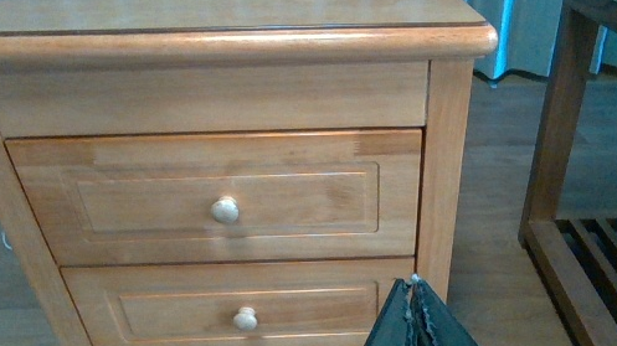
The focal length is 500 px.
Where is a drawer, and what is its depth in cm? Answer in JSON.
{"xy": [328, 194], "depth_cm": 47.2}
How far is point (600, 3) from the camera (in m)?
0.609
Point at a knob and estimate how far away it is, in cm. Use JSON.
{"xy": [246, 320], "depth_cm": 53.7}
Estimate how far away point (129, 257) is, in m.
0.504
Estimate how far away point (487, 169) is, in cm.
115.9
